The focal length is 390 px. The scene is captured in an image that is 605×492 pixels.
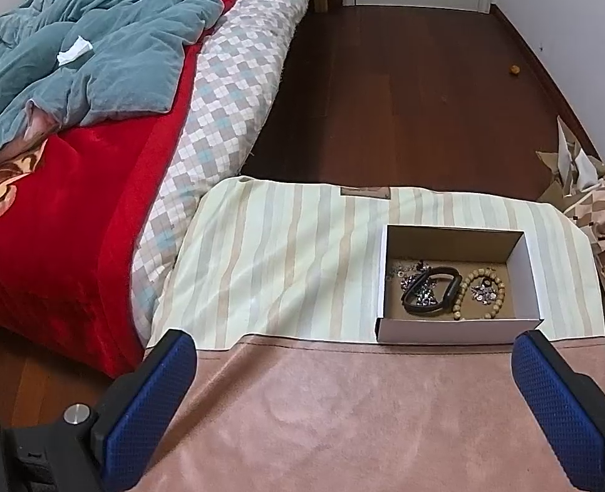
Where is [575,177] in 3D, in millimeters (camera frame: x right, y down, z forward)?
(718, -173, 819)

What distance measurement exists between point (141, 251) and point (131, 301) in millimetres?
70

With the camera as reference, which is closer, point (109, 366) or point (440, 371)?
point (440, 371)

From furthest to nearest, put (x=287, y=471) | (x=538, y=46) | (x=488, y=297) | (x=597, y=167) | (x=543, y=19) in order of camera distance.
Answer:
(x=538, y=46)
(x=543, y=19)
(x=597, y=167)
(x=488, y=297)
(x=287, y=471)

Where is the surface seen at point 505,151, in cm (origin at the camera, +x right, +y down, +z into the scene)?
(70.7, -32.7, 118.6)

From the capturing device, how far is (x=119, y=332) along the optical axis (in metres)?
0.504

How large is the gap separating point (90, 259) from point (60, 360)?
661 millimetres

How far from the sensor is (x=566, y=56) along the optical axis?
1144 mm

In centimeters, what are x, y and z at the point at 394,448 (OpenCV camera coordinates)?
(9.0, 21.5, 35.6)

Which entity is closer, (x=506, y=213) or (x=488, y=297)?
(x=488, y=297)

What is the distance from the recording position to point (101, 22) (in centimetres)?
77.3

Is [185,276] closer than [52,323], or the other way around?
[185,276]

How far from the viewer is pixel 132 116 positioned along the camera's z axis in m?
0.652

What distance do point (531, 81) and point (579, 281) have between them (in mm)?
1442

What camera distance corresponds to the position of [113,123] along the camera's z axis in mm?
658

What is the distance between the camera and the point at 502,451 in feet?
1.085

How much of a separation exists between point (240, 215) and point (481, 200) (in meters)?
0.355

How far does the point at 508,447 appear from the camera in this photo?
33.2 cm

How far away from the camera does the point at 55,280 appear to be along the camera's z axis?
1.605 feet

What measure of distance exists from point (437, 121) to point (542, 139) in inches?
16.56

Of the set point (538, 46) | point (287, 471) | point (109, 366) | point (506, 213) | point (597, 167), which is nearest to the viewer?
point (287, 471)

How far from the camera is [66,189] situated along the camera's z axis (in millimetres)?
553

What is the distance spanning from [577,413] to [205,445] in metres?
0.400
